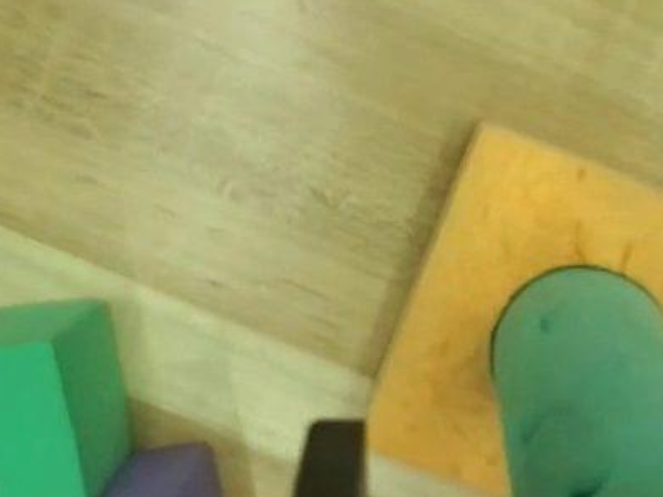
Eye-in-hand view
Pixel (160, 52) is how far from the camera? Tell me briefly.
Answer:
The picture puts pixel (160, 52) at a depth of 27.4 cm.
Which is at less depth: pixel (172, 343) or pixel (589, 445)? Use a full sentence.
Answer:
Of pixel (172, 343) and pixel (589, 445), nearest the camera position is pixel (589, 445).
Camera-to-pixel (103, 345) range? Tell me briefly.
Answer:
Looking through the camera, pixel (103, 345) is about 27.8 cm away.
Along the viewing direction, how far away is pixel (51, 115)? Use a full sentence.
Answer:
From the viewpoint of this photo, pixel (51, 115) is 28.0 cm away.
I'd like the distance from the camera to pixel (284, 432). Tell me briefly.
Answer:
The camera is separated from pixel (284, 432) by 28.6 cm.
